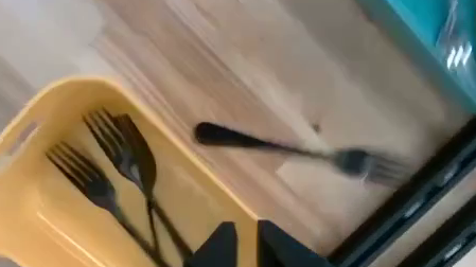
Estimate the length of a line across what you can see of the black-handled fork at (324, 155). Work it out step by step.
True size ≈ 18.3 cm
Endpoints: (195, 127), (407, 174)
Apparent size = √((407 − 195)² + (174 − 127)²) = 217 px
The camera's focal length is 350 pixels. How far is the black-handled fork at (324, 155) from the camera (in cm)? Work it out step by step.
Depth = focal length × true size / apparent size = 350 × 18.3 / 217 = 29.5 cm
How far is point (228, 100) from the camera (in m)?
0.267
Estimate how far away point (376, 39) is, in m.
0.264
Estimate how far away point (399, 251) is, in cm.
29.1
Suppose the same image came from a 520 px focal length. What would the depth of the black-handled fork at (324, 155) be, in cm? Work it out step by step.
Depth = focal length × true size / apparent size = 520 × 18.3 / 217 = 43.9 cm
